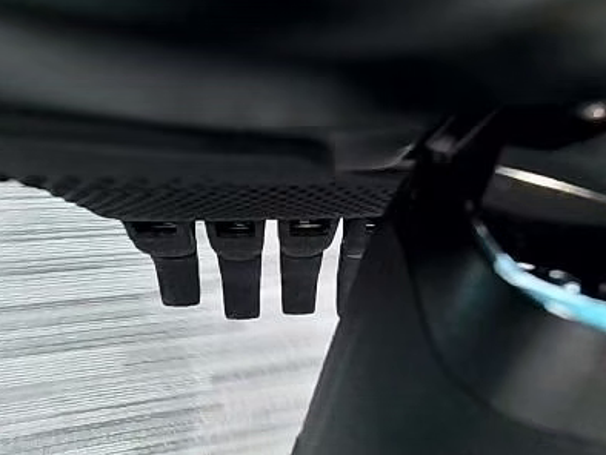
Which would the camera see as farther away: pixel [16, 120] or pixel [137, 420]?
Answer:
pixel [137, 420]
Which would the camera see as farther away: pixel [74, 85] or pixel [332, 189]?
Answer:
pixel [332, 189]
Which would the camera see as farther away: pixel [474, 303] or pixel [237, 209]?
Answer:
pixel [237, 209]
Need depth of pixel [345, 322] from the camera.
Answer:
The depth is 7.3 cm.
